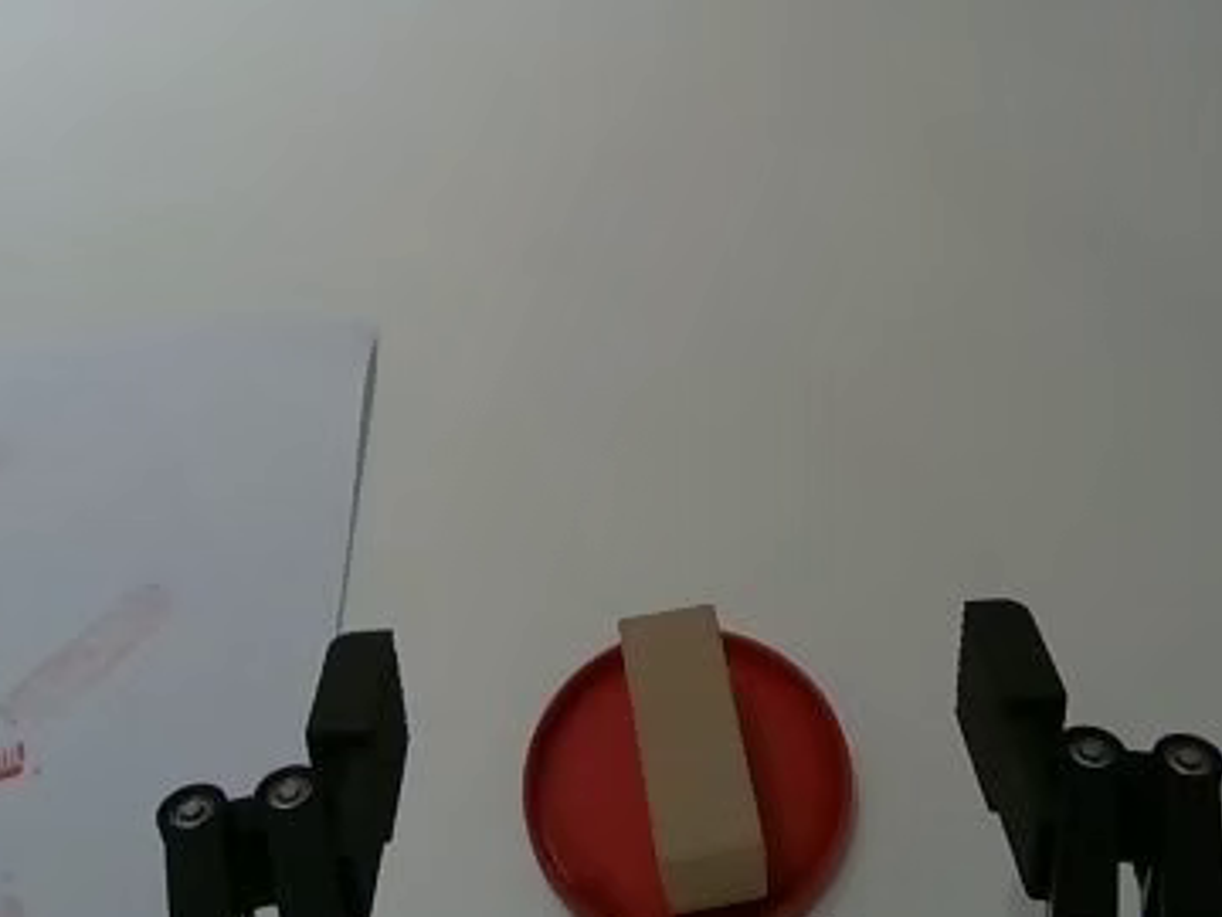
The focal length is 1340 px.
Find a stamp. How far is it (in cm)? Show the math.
Pixel: (683, 759)
Edge pixels: (663, 611), (722, 904)
Span in the image = sqrt((722 - 663)**2 + (904 - 611)**2) = 299 px
Real span ~ 5.2 cm
Depth = focal length * real span / span in the image = 1340 * 5.2 / 299 = 23.3 cm
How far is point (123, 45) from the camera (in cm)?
44.9
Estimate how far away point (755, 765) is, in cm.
26.9
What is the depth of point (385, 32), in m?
0.441
